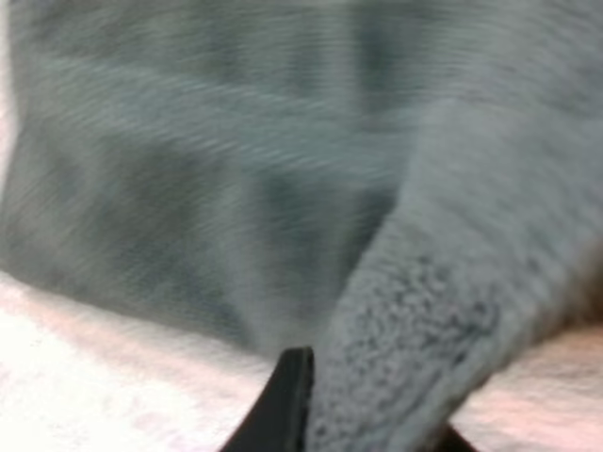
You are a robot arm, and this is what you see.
Question: Now determine: the point at x=412, y=94 or the point at x=157, y=101, which is farther from the camera? Use a full sentence.
Answer: Depth comparison of the point at x=412, y=94 and the point at x=157, y=101: the farther is the point at x=157, y=101.

Question: Please report the distance between the lens and the point at x=345, y=31. Give it in inches. A rough figure will do. Use a full sentence.
Answer: Looking through the camera, the point at x=345, y=31 is about 6 inches away.

Question: Checking: how far is the point at x=55, y=236 from my camera right now? Give it in inches. A rough figure will do. Use a full sentence.
Answer: The depth of the point at x=55, y=236 is 7 inches.

Question: Verify: the point at x=153, y=89 has smaller depth from the camera than the point at x=412, y=56. (Y/N)
Answer: N

Question: Give me the range from the camera to the point at x=387, y=95. Give it in inches. A rough figure will do. Use a full sentence.
Answer: The distance between the lens and the point at x=387, y=95 is 6 inches.

Question: For the log: distance between the point at x=412, y=56 and the point at x=55, y=236? Give it in inches. A rough figure will do. Use a full sentence.
Answer: From the point at x=412, y=56 to the point at x=55, y=236 it is 5 inches.

